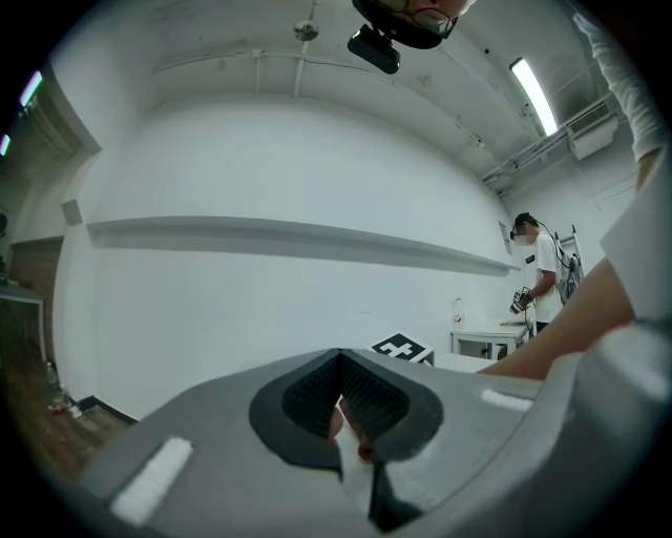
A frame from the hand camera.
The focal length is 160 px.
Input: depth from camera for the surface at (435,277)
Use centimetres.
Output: 122.9
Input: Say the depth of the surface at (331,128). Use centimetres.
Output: 103.4
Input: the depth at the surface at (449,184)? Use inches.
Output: 54.9
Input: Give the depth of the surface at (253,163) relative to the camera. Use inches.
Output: 31.3
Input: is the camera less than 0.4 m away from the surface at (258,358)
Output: nope
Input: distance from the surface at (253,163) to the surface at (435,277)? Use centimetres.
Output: 158.8
